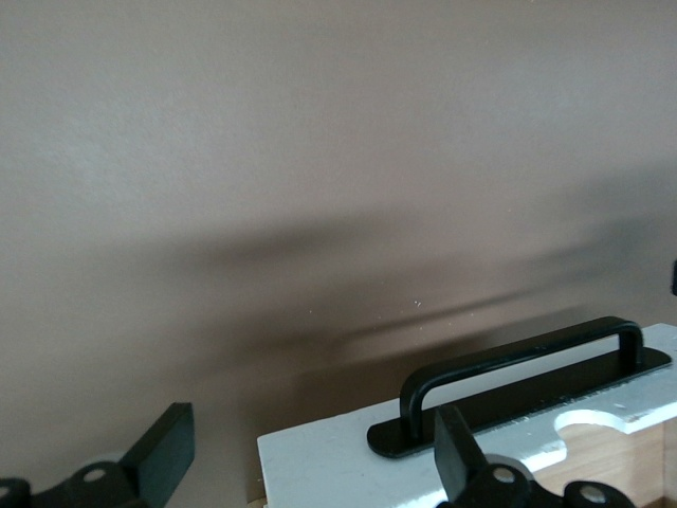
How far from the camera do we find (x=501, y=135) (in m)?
0.38

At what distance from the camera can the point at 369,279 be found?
0.36 meters

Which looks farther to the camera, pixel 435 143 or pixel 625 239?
pixel 625 239

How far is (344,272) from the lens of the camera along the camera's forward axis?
349 millimetres

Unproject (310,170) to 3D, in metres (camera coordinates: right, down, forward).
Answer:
(-0.025, -0.069, 0.324)

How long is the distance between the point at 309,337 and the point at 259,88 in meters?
0.20

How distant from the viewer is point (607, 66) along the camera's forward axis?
1.329 ft

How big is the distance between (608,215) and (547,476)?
28.6 centimetres

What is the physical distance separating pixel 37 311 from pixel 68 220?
0.217 ft

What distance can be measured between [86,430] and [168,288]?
0.12m

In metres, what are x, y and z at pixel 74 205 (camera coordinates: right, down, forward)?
(-0.181, -0.036, 0.275)

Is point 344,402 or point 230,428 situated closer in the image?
point 230,428

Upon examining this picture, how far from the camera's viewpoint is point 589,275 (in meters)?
0.44

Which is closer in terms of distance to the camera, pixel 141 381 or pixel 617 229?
pixel 141 381

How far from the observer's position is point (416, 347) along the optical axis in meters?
0.39

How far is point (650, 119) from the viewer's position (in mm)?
434

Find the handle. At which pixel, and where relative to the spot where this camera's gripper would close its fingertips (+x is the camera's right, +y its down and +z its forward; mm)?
[526, 348], offset (119, -9, 76)

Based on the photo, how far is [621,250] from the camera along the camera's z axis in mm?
453
